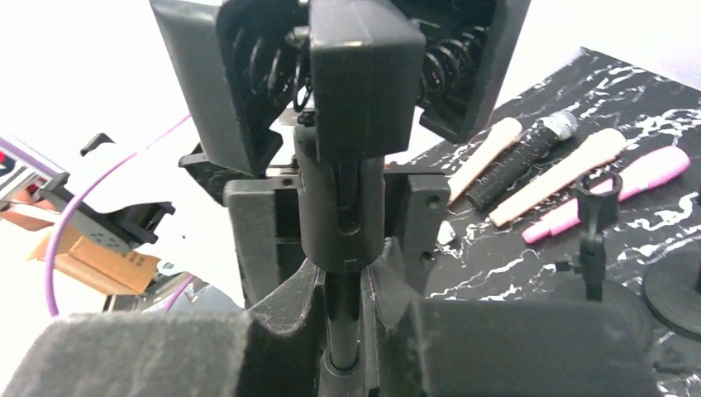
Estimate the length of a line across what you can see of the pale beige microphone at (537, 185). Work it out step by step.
Real size ~ 23.2 cm
Opposite edges: (489, 214), (621, 135)
Size in pixels = sqrt((621 - 489)**2 + (214 - 135)**2) = 154 px
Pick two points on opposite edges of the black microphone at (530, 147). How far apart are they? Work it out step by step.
Real size ~ 23.2 cm
Opposite edges: (468, 200), (571, 114)
Size in pixels = sqrt((571 - 468)**2 + (200 - 114)**2) = 134 px
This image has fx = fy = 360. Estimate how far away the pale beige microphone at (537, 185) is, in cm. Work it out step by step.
Depth = focal length * real size / size in pixels = 360 * 23.2 / 154 = 54.2 cm
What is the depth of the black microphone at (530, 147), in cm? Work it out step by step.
Depth = focal length * real size / size in pixels = 360 * 23.2 / 134 = 62.3 cm
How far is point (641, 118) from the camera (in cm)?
59.5
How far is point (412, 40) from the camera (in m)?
0.063
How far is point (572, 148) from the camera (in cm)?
62.5
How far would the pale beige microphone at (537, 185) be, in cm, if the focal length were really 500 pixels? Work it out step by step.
Depth = focal length * real size / size in pixels = 500 * 23.2 / 154 = 75.3 cm
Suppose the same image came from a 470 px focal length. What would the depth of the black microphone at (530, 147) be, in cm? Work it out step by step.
Depth = focal length * real size / size in pixels = 470 * 23.2 / 134 = 81.4 cm
